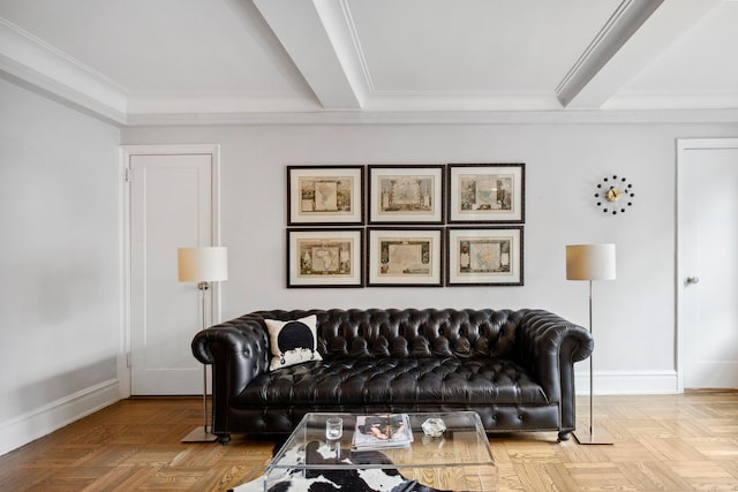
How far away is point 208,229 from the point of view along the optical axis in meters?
4.35

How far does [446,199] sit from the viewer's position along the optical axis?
4.32m

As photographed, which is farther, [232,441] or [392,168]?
[392,168]

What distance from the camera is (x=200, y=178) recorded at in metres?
4.36

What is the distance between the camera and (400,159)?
437 cm

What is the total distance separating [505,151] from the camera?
4.35m

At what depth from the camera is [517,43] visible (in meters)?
3.23

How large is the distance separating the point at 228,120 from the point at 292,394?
2569mm

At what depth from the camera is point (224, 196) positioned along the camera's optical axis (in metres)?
4.36

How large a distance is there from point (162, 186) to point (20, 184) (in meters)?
1.19

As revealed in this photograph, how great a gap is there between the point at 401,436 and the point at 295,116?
118 inches

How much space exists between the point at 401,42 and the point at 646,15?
145 centimetres

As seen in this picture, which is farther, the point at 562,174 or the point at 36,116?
the point at 562,174

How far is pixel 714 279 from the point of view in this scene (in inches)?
170

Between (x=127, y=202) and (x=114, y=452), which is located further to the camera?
(x=127, y=202)

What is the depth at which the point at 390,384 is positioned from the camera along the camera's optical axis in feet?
10.4

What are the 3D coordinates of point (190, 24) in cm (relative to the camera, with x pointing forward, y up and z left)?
(294, 138, 111)

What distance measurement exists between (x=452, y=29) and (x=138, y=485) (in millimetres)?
3325

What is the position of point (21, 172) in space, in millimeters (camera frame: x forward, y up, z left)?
(3318, 520, 2450)

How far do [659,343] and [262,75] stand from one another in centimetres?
419

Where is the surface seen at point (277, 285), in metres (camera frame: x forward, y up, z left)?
(4.36, -0.36, 0.85)
